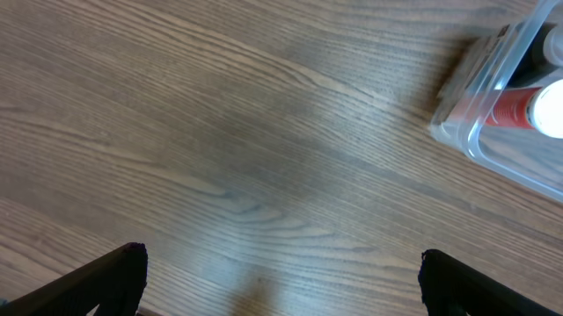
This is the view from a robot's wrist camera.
- Relative to the gripper, is the white cap at (546,104) on the left?
- nope
- Relative to the gripper, is the container at (519,150) on the left?
- nope
- what's the forward distance to the white cap at (546,104) from the fingertips along the gripper's axis
- 0.090 metres
- Does the TCP fall short of the container at (519,150) after 0.5 metres along its heading?
- nope
